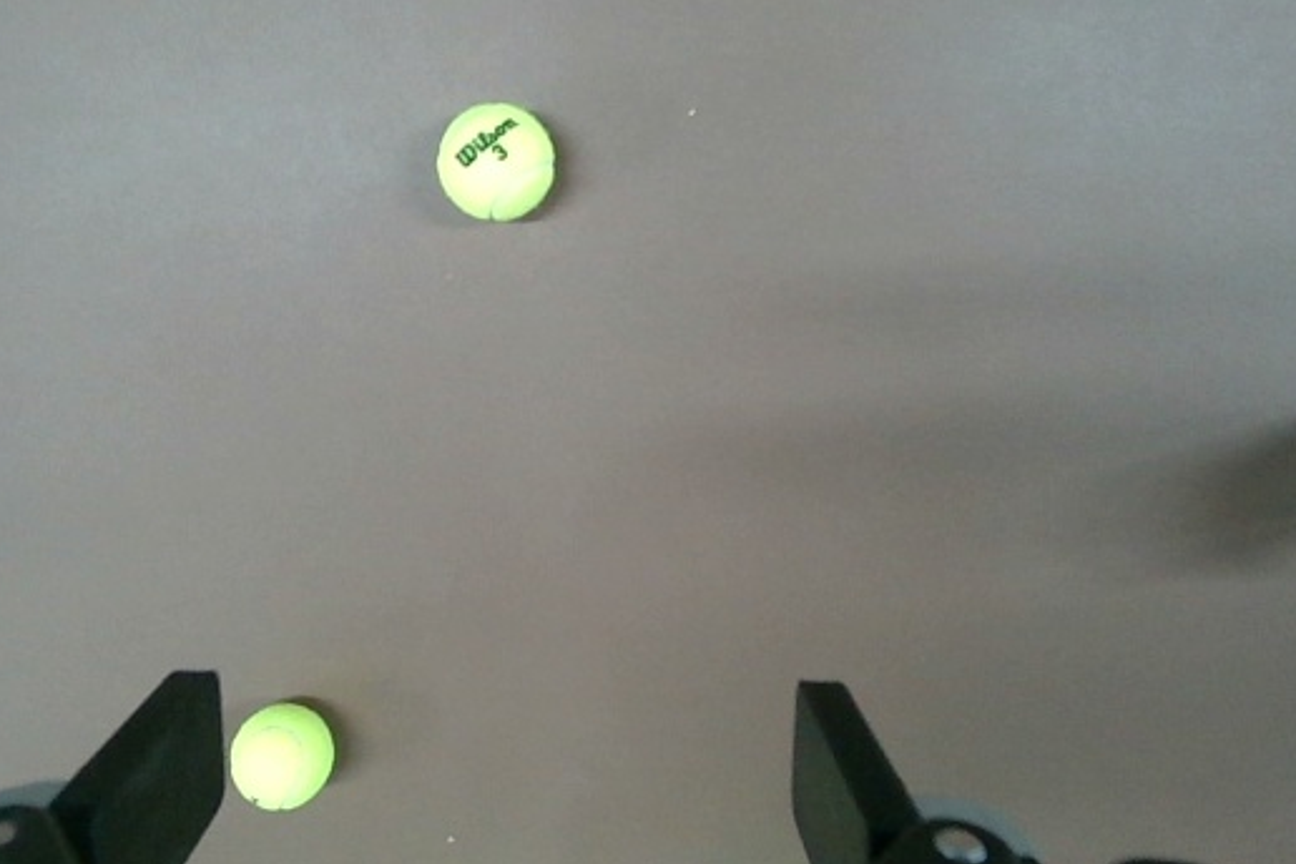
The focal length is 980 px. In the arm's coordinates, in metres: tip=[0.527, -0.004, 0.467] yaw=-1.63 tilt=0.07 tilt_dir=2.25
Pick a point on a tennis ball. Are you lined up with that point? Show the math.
Tennis ball: pixel (498, 156)
Where the gripper would land: (591, 366)
Error right in the picture ≈ -0.048 m
Error up in the picture ≈ 0.129 m
Picture right, in the arm's axes = (cos(yaw), sin(yaw)) = (cos(-1.63), sin(-1.63)) = (-0.059, -0.998)
Picture up, in the arm's axes = (-sin(yaw), cos(yaw)) = (0.998, -0.059)
Move = error right × picture right + error up × picture up = -0.048 × (-0.059, -0.998) + 0.129 × (0.998, -0.059) = (0.132, 0.040) m
Target = tip + move = (0.527, -0.004) + (0.132, 0.040) = (0.659, 0.036) m
Distance to move = √(0.132² + 0.040²) = 0.138 m
Lined up (within 0.02 m)? 0.138 ≥ 0.02, so no
